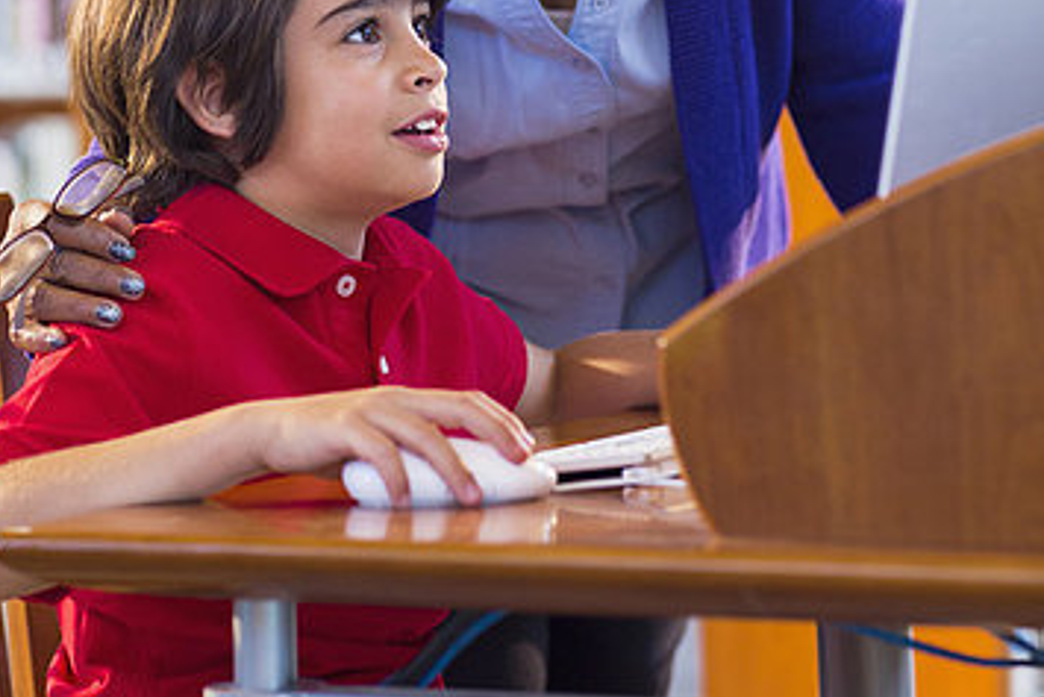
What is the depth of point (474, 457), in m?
1.57
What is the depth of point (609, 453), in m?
1.68
